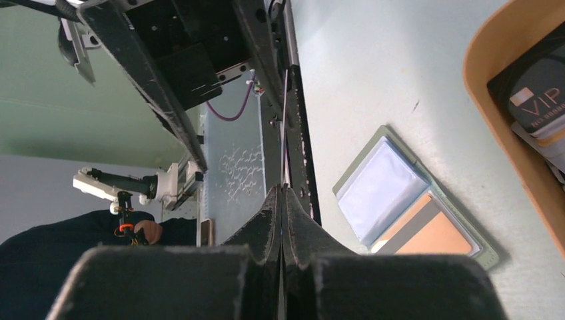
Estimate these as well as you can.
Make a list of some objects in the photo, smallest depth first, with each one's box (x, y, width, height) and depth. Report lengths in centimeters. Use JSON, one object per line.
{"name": "black VIP card", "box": [487, 23, 78, 110], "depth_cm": 18.1}
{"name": "tan plastic bin", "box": [463, 0, 102, 257], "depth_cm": 18.9}
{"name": "gray card holder", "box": [332, 125, 168, 144], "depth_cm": 20.7}
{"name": "white card", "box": [336, 137, 92, 109], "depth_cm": 28.7}

